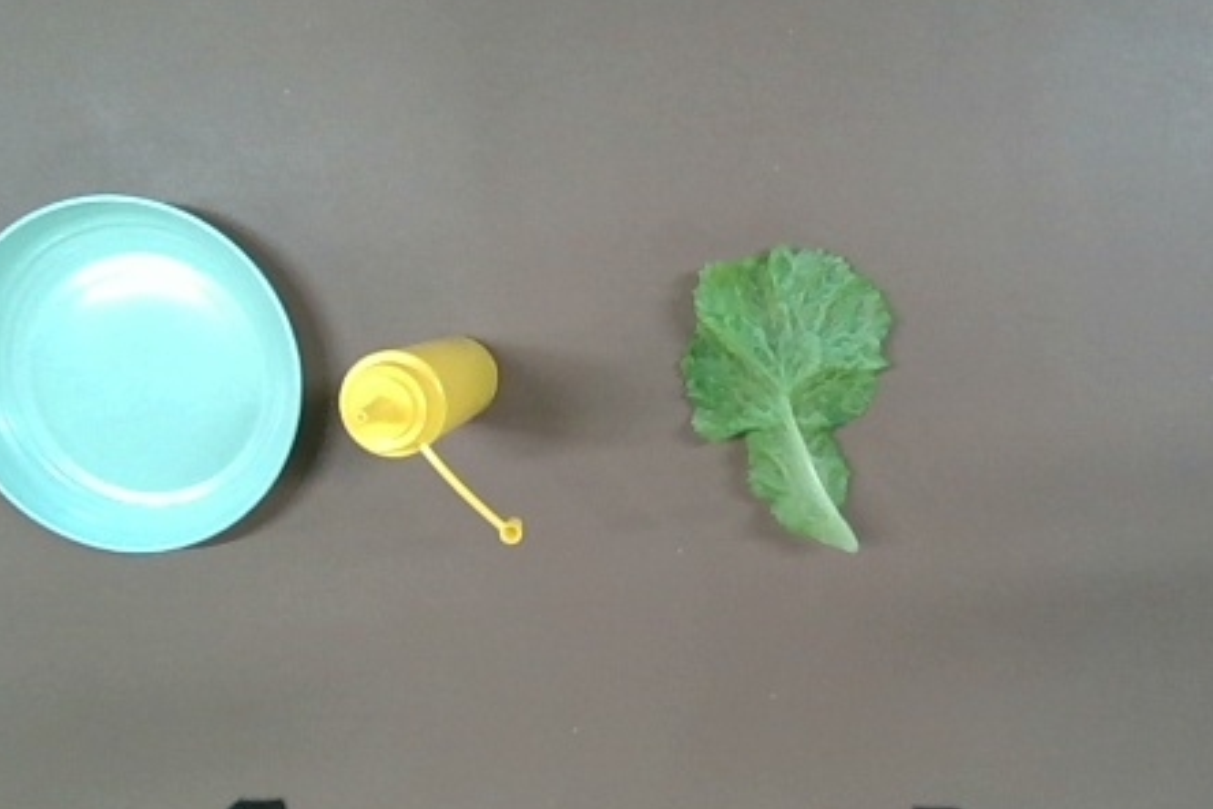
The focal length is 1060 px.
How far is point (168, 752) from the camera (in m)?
0.648
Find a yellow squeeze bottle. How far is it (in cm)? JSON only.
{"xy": [408, 394], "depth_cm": 45.7}
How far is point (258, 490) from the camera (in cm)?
59.5
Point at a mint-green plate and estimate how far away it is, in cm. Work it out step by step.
Pixel: (121, 362)
Edges: (124, 198), (124, 550)
Apparent size = 550 - 198 = 352 px
Real size: about 19.8 cm
Depth = focal length * real size / apparent size = 1060 * 19.8 / 352 = 59.6 cm
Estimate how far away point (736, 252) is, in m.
0.594
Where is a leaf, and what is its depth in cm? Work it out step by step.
Pixel: (785, 359)
Edges: (763, 497), (803, 249)
Apparent size = sqrt((803 - 763)^2 + (497 - 249)^2) = 251 px
Real size: about 14.0 cm
Depth = focal length * real size / apparent size = 1060 * 14.0 / 251 = 59.1 cm
